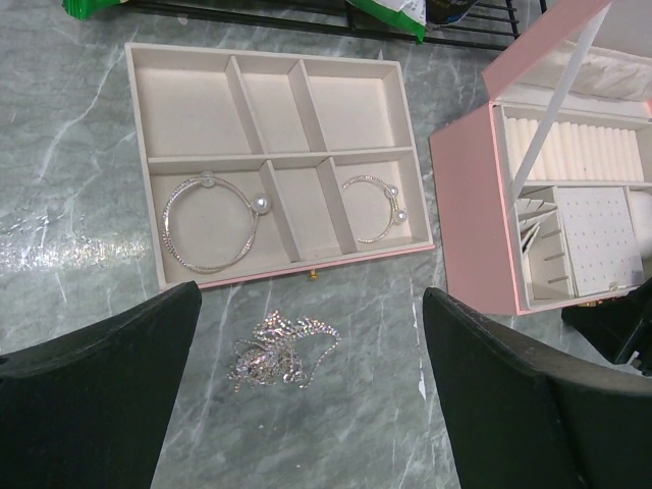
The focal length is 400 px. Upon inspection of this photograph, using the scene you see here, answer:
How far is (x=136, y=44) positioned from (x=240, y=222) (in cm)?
13.7

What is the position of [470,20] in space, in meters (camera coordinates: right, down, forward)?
(0.157, -0.244, 0.425)

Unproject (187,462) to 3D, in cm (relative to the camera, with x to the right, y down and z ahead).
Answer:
(-9.4, 14.8, 27.3)

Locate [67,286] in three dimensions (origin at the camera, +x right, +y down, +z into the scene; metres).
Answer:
(-0.166, 0.026, 0.255)

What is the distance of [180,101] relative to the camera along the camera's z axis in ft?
0.958

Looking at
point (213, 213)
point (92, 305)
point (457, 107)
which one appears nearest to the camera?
point (92, 305)

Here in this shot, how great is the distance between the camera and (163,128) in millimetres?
285

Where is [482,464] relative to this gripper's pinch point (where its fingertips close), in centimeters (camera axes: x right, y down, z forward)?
(4.3, 3.3, -5.7)

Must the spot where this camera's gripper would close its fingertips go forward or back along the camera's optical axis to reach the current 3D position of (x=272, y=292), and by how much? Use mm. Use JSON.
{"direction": "forward", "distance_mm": 160}

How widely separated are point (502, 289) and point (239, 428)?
0.228 metres

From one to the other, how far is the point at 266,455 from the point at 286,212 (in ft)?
0.596

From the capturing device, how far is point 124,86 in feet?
0.923

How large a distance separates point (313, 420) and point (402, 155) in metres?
0.234

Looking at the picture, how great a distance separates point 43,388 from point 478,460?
93 mm

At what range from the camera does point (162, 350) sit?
0.387ft

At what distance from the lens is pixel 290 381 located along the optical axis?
308 mm

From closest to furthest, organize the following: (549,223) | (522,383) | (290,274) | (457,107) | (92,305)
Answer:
(522,383), (92,305), (290,274), (549,223), (457,107)

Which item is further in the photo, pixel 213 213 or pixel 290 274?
pixel 290 274

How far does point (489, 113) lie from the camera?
318 millimetres

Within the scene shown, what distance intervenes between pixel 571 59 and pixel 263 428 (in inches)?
13.04

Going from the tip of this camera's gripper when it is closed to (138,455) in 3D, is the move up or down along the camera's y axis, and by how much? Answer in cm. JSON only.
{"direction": "down", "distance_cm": 3.7}

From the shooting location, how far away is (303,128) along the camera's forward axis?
33.1cm

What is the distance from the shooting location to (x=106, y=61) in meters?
0.278

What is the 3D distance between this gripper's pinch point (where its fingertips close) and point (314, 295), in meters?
0.175

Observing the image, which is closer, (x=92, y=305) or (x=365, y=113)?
(x=92, y=305)

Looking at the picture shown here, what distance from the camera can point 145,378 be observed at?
0.352 feet

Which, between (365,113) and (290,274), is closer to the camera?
(290,274)
